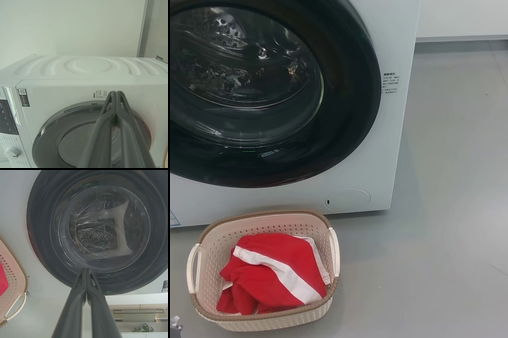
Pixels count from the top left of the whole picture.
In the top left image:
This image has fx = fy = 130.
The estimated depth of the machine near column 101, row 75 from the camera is 16.0 in.
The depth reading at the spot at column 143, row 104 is 15.9 in.
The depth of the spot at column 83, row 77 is 15.9 in.
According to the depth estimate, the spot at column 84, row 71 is 17.6 in from the camera.
